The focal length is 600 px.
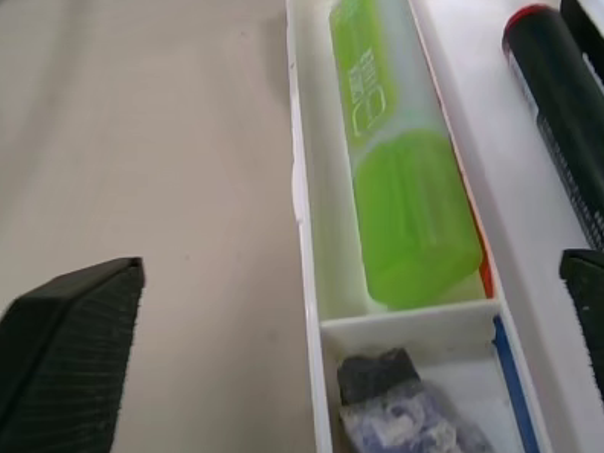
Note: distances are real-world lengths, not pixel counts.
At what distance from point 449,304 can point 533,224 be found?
3.8 cm

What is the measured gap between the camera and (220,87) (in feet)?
0.683

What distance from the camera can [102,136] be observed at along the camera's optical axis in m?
0.203

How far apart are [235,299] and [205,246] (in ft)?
0.067

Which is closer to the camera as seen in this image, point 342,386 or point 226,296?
point 342,386

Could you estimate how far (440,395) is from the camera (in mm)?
132

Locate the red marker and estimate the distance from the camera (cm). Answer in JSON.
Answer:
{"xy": [591, 144], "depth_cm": 14.5}

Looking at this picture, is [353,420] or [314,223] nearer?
[353,420]

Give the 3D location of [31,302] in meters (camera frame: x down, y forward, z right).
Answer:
(0.009, 0.075, -0.033)

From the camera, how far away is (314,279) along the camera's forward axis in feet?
0.511

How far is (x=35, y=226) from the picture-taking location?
0.599ft

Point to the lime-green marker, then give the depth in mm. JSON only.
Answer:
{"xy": [398, 165], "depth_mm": 141}

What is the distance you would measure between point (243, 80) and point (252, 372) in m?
0.108

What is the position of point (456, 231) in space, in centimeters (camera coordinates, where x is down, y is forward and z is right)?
(0.1, 13.0, 3.3)

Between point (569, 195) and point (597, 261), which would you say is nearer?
point (597, 261)

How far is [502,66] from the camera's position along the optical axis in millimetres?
189

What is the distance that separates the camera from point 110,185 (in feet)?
0.617

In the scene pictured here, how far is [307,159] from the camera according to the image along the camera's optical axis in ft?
0.592
